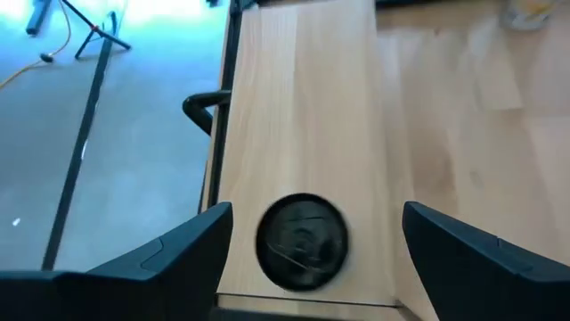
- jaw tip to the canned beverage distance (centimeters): 44.3
